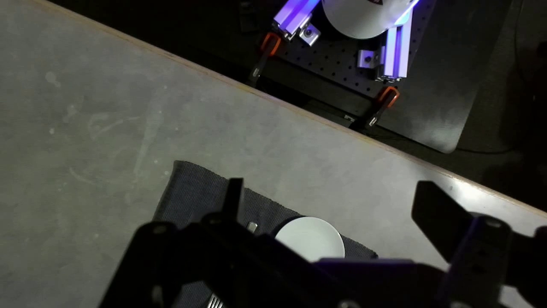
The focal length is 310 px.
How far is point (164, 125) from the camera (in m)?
0.60
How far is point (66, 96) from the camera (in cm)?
58.6
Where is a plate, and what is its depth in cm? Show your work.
Pixel: (314, 238)
Opposite edges: (287, 221), (342, 257)
Span in the image = √((342 - 287)² + (257 - 221)²) = 66 px
Real span ≈ 12.6 cm
Depth = focal length × real span / span in the image = 310 × 12.6 / 66 = 59.2 cm
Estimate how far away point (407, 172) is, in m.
0.62
